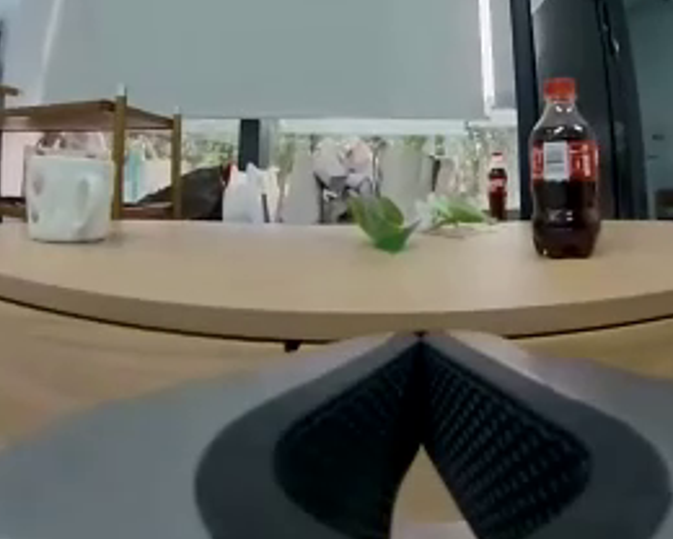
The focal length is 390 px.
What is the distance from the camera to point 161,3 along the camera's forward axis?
1.248 m

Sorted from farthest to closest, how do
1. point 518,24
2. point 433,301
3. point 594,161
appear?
point 518,24
point 594,161
point 433,301

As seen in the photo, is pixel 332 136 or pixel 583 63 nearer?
pixel 583 63

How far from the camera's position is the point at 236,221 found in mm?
1143

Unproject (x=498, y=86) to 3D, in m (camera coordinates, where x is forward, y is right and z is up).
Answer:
(1.158, 0.551, 0.615)

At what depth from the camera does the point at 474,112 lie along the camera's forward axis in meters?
1.182

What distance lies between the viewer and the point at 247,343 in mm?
221

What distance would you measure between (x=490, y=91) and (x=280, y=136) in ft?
2.533

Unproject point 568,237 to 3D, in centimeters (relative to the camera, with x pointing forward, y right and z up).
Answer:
(29.3, 19.2, 1.9)

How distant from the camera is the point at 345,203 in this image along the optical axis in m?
1.059

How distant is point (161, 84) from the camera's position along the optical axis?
4.274 ft

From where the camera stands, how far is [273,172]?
1.201 m

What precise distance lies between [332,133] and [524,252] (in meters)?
1.098

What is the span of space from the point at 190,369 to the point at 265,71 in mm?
1261

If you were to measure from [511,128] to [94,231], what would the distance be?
126.0 centimetres

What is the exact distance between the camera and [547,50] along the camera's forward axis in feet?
2.712

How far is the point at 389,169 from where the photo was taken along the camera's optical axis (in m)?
1.069

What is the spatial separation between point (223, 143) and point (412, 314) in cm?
133.5

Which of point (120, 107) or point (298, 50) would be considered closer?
point (120, 107)

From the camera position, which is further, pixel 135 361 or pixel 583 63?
pixel 583 63

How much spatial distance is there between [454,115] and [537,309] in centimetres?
116.6

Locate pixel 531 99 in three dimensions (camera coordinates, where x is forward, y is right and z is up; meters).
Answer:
(0.690, 0.406, 0.342)

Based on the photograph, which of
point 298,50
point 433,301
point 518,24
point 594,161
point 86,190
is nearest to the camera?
point 433,301
